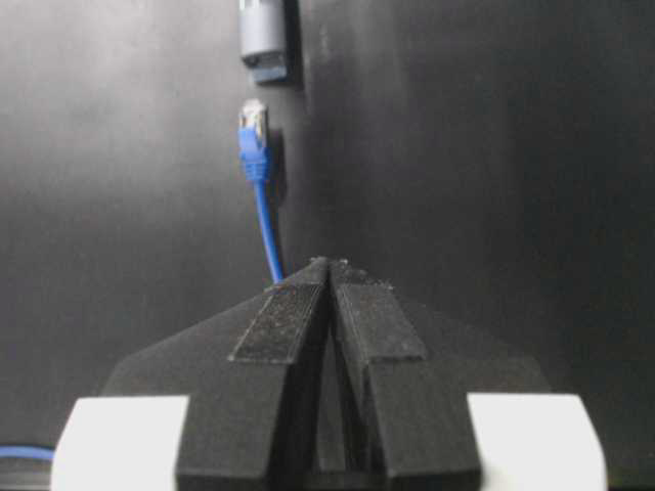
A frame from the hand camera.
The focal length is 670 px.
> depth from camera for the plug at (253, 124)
290 millimeters
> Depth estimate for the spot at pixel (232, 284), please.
299 millimeters
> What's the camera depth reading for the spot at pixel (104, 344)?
302 millimeters
